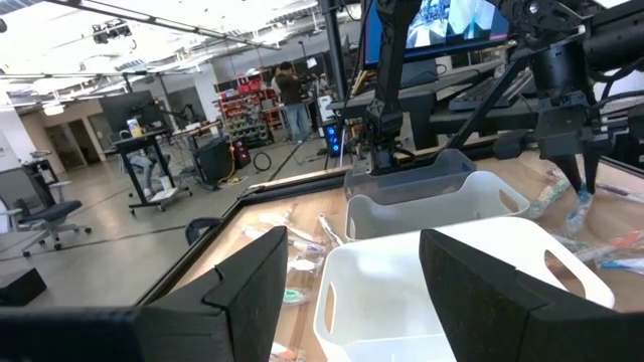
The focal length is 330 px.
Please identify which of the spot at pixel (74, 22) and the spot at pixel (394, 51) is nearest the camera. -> The spot at pixel (394, 51), it seems.
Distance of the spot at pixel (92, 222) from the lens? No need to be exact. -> It's 3.5 m away.
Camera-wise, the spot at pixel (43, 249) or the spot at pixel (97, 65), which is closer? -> The spot at pixel (43, 249) is in front.
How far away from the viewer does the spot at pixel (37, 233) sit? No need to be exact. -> That's 3.5 m.
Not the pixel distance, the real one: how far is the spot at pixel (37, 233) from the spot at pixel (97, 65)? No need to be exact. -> Approximately 2.3 m.
